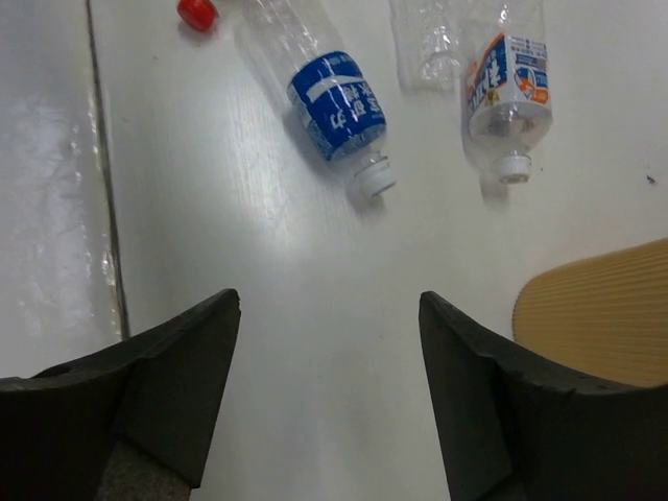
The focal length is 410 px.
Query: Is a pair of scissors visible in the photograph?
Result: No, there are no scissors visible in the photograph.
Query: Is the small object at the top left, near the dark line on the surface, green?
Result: No, the small object at the top left is red.
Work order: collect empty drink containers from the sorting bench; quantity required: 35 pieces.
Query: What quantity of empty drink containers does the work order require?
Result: 35 pieces
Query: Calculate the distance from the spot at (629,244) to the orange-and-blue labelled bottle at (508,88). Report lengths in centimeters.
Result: approx 22.5 cm
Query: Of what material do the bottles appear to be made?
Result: The bottles appear to be made of clear plastic.
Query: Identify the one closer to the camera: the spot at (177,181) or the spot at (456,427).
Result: The spot at (456,427) is closer to the camera.
